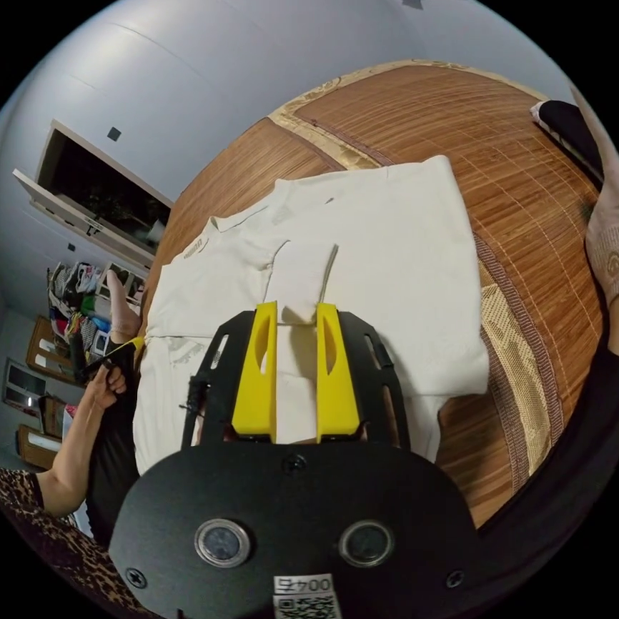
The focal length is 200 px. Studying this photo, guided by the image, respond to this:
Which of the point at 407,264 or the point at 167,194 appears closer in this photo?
the point at 407,264

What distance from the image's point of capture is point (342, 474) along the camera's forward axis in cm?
4.3

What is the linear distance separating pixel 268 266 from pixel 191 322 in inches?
8.27

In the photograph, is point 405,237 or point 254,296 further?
point 254,296

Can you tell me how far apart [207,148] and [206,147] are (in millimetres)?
16

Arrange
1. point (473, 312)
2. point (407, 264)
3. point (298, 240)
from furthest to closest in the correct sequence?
point (298, 240) → point (407, 264) → point (473, 312)

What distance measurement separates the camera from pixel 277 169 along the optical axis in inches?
16.70

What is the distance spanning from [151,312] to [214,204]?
409mm

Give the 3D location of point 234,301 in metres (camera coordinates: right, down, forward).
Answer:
(-0.118, -0.012, 0.303)

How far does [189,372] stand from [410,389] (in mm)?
350

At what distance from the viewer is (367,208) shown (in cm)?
22.9

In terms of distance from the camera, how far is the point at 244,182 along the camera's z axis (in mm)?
511

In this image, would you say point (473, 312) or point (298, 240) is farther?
point (298, 240)

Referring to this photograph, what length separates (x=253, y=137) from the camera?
2.508ft

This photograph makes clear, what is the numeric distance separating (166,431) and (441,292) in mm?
493

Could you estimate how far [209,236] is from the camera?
1.489 ft

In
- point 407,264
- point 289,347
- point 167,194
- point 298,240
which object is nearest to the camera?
point 407,264

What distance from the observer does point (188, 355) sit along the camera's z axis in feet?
1.085

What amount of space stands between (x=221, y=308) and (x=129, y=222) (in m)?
3.757

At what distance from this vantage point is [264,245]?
0.314m

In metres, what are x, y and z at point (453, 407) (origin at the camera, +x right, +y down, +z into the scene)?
(0.116, 0.077, 0.124)

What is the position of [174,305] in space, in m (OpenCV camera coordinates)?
(-0.334, -0.011, 0.424)

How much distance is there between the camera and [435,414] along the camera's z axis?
0.412ft
